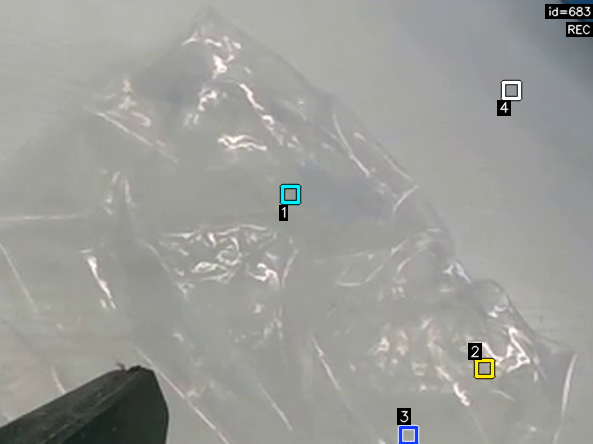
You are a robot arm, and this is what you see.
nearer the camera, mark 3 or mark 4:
mark 3
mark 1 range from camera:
36.4 cm
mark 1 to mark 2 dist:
11.8 cm
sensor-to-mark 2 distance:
37.9 cm
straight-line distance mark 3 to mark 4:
18.2 cm
